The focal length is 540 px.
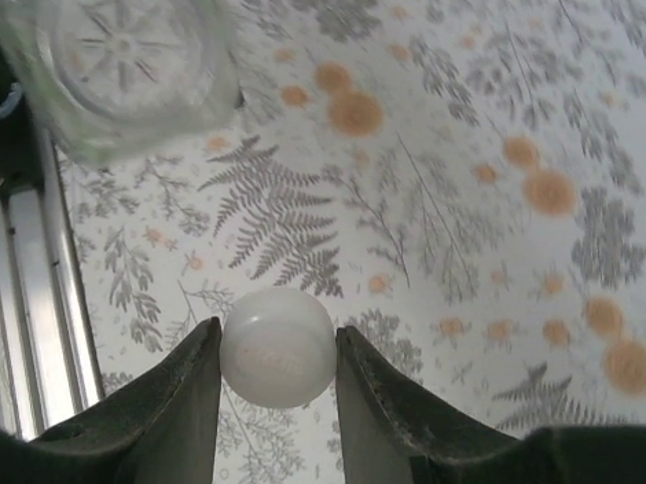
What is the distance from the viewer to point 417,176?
17.91 inches

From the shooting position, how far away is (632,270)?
0.433 m

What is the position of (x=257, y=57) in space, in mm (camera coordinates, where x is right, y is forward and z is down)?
(-60, 495, -167)

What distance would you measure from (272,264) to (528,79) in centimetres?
28.4

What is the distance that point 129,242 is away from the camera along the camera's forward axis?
0.421 meters

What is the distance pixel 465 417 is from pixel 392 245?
34.9 centimetres

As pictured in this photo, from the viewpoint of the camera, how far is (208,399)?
11.6 cm

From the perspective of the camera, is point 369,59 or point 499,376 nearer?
point 499,376

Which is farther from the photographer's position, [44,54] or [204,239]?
[204,239]

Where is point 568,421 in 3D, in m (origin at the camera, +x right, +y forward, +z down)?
(0.173, 0.387, 0.127)

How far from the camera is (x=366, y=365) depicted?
109 millimetres

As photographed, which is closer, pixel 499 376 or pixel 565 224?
pixel 499 376

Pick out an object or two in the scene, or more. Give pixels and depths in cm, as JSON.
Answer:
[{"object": "green-tinted bottle", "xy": [112, 43], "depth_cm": 13.3}, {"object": "white bottle cap", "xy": [278, 344], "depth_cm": 14.2}]

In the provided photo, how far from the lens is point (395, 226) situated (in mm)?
437

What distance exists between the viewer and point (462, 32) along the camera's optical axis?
514mm

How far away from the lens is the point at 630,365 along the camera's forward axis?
405 mm

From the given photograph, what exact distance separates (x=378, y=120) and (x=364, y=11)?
0.395ft

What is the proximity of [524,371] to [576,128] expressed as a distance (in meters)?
0.219
